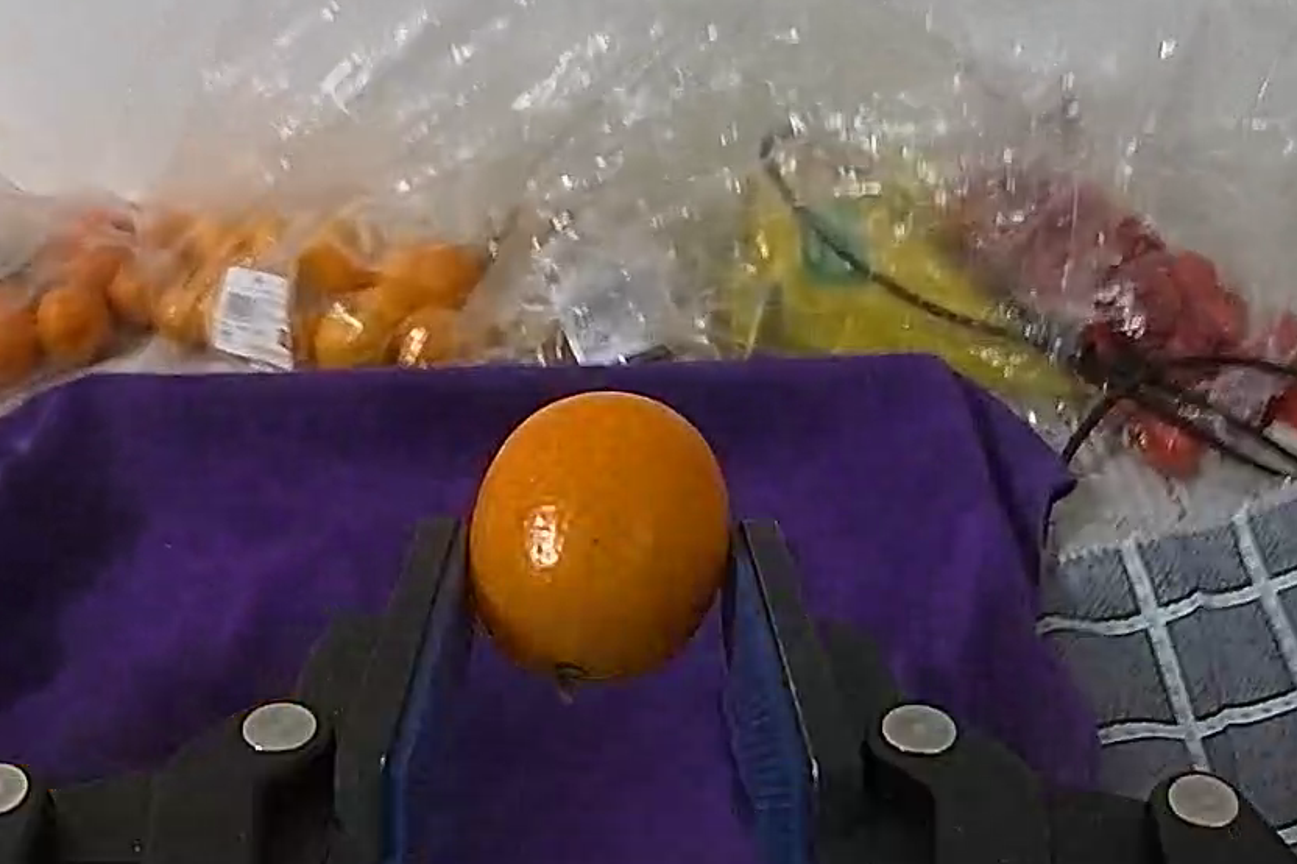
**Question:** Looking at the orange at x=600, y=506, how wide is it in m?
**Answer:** 0.030

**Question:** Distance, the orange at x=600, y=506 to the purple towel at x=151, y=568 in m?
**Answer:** 0.260

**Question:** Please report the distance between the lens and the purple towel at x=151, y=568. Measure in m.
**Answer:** 0.302

